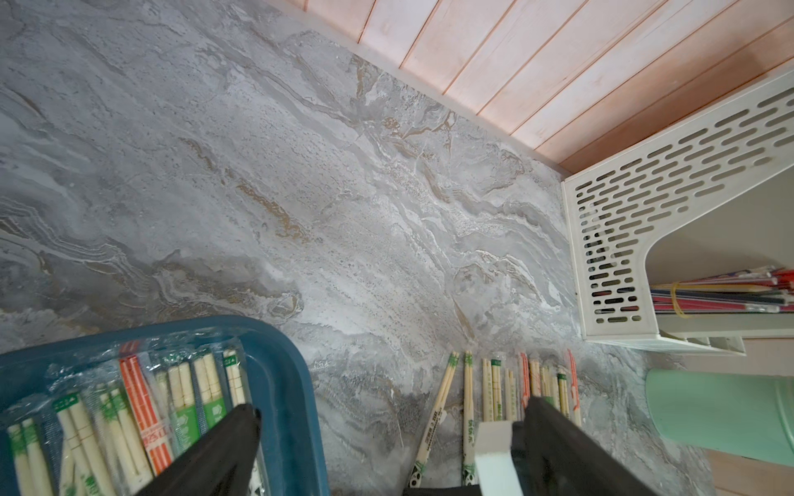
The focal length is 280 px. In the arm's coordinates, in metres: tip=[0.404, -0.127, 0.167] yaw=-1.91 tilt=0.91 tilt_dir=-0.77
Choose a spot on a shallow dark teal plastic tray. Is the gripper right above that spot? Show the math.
Shallow dark teal plastic tray: pixel (279, 381)
Where the gripper would land: (308, 383)
Gap right in the image ~ -0.017 m
Gap up in the image ~ 0.001 m
Image right, in the arm's axes = (cos(yaw), sin(yaw)) = (cos(-1.91), sin(-1.91)) = (-0.333, -0.943)
Image up, in the arm's axes = (-sin(yaw), cos(yaw)) = (0.943, -0.333)
Move = gap right * image right + gap up * image up = -0.017 * (-0.333, -0.943) + 0.001 * (0.943, -0.333) = (0.007, 0.016) m
Target = tip + move = (0.404, -0.127) + (0.007, 0.016) = (0.411, -0.111) m
Length of the move = sqrt(0.007**2 + 0.016**2) = 0.017 m
Lined up (within 0.02 m)? 0.017 < 0.02, so yes
